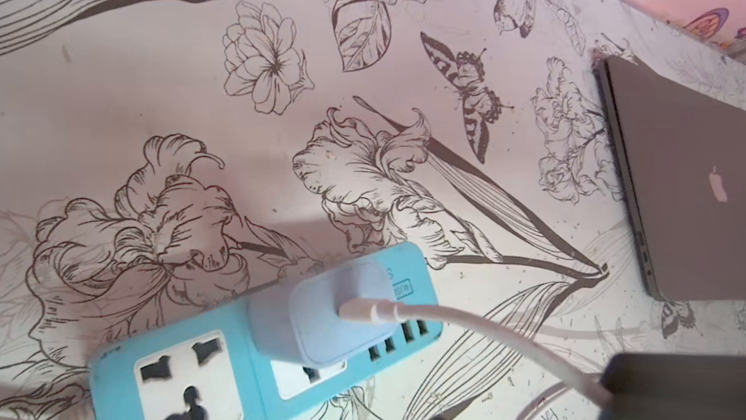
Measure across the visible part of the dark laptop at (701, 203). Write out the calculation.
Actual span ≈ 21.2 cm
Endpoints: (668, 79), (727, 298)
Span in pixels = √((727 − 668)² + (298 − 79)²) = 227 px
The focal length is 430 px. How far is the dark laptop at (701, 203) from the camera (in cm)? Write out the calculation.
Distance from the camera = focal length × actual span / span in pixels = 430 × 21.2 / 227 = 40.2 cm
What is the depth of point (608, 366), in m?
0.097
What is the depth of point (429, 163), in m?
0.284
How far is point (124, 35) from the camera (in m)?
0.211
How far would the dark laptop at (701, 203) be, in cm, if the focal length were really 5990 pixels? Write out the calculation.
Distance from the camera = focal length × actual span / span in pixels = 5990 × 21.2 / 227 = 559.4 cm
